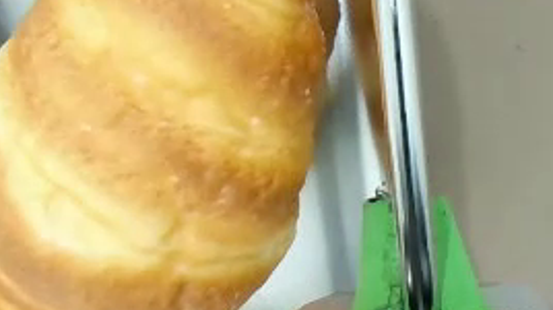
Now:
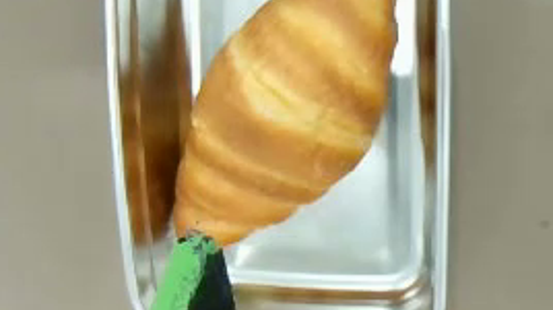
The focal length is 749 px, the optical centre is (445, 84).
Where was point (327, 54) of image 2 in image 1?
[164, 106]
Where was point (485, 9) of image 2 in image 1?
out of view
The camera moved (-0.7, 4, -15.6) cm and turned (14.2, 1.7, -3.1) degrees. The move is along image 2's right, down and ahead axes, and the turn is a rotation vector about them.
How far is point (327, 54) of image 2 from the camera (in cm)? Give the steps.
Same point in image 1: (164, 106)
Lens distortion: too large to triangulate
Depth ~ 26.6 cm
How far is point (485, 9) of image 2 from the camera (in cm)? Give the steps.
Same point in image 1: out of view, so can't triangulate
Depth ~ 31.5 cm
